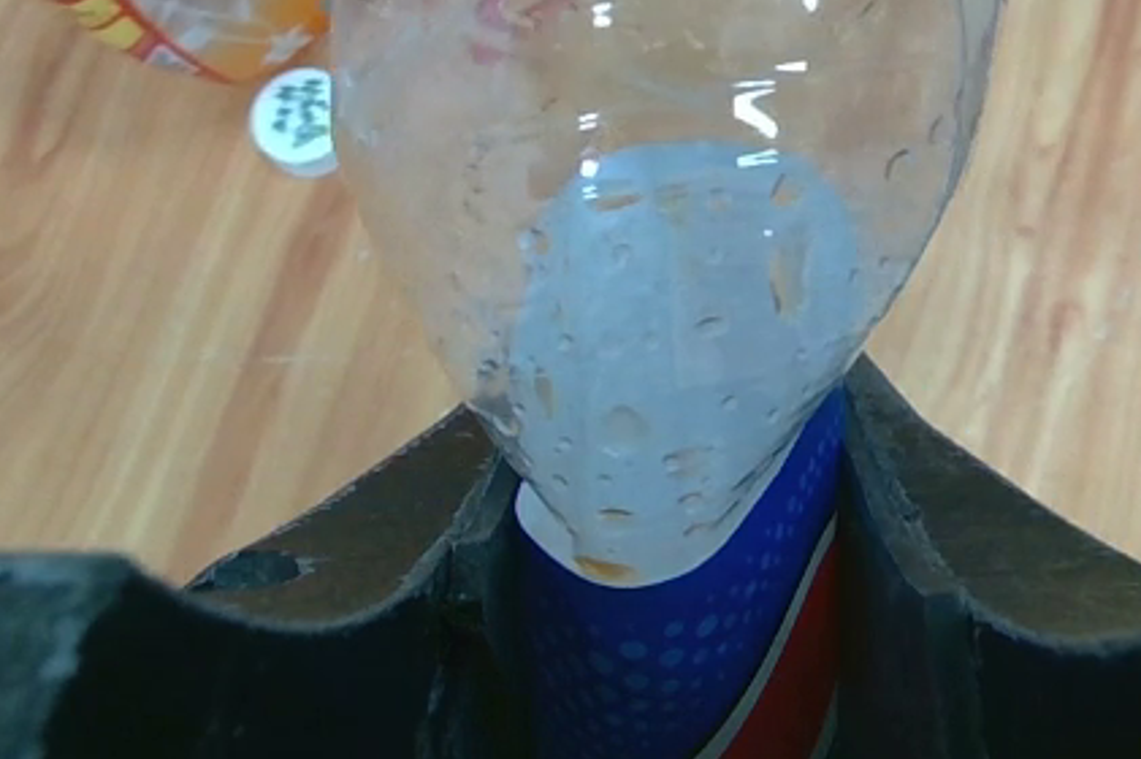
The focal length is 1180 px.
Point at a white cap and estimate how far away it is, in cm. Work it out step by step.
Location: (296, 98)
Endpoints: (290, 72), (293, 175)
Apparent size = sqrt((293 - 290)**2 + (175 - 72)**2) = 103 px
True size ~ 3.0 cm
Distance from the camera = focal length * true size / apparent size = 1180 * 3.0 / 103 = 34.4 cm
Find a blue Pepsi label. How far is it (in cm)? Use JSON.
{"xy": [678, 668], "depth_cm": 9.0}
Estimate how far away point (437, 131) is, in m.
0.075
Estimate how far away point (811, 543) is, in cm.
9.7
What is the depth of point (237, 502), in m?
0.318
